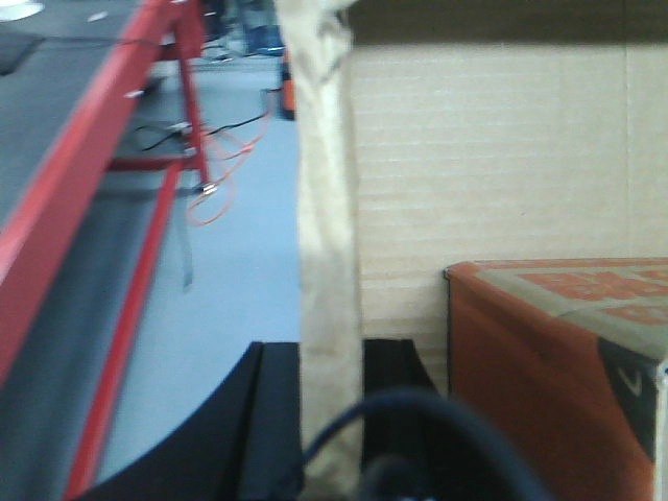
[request] Would you say point (x=628, y=457) or point (x=617, y=173) is farther from the camera?
[reply] Point (x=617, y=173).
[request] Of the two, point (x=583, y=292) and point (x=630, y=79), which one is farther back?
[reply] Point (x=630, y=79).
[request] How far does the smaller reddish box at (x=542, y=366) lie from the point of view of this shot? In millimetres, please. A rough figure will do.
[reply] 191 millimetres.
[request] Distance of point (x=324, y=196) from camera < 100 millimetres? Write 1 for yes and 0 for no.
[reply] 1
[request] How far from point (x=617, y=173) is the smaller reddish box at (x=542, y=366)? In millimetres, please. A rough figure will do.
[reply] 127 millimetres.
